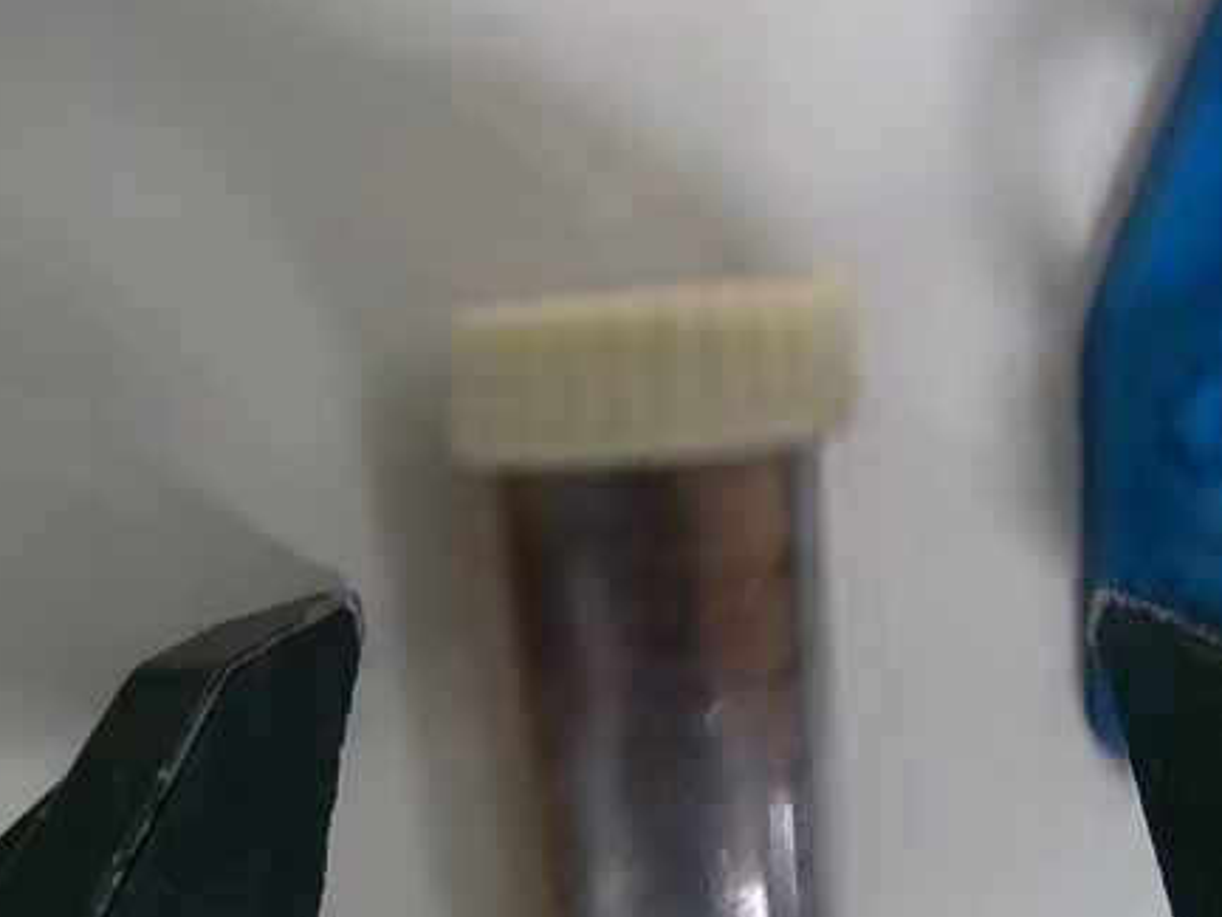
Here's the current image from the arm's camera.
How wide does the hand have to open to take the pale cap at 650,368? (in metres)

0.015

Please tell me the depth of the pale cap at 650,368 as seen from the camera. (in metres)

0.092

